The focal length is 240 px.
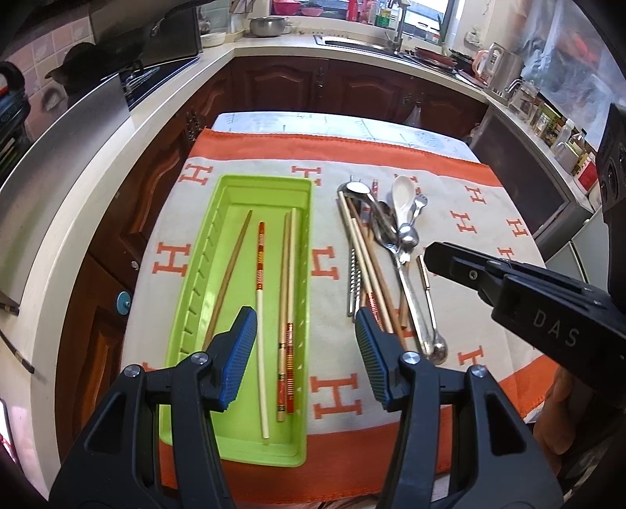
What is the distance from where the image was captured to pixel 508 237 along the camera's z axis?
0.346 metres

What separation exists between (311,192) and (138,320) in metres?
0.251

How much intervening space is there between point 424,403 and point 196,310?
0.222 m

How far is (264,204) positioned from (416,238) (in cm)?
20.9

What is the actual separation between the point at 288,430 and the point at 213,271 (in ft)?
0.612

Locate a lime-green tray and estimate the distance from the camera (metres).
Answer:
(266, 196), 0.309 metres

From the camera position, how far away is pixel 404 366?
7.3cm

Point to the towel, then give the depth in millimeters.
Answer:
(489, 219), 364 millimeters

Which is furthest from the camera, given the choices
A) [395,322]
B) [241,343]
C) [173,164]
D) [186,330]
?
[173,164]

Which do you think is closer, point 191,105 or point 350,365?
point 350,365

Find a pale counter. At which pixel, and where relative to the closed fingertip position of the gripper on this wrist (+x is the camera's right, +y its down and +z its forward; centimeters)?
(117, 156), offset (-25.2, -15.4, 9.9)

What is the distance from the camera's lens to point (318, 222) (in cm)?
31.3

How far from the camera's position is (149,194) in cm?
36.5

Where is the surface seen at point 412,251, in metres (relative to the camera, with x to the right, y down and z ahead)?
(0.142, 0.007, 0.303)

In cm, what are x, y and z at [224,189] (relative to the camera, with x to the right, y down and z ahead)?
(-10.6, -7.3, 29.1)

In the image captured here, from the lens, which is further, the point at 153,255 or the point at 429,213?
the point at 429,213

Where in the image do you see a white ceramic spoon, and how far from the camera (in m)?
(403, 196), 0.341 m

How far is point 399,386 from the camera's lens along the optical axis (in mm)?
68

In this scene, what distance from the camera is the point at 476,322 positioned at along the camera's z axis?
24.9cm

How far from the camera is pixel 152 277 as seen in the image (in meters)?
0.242

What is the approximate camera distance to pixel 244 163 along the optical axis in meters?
0.370
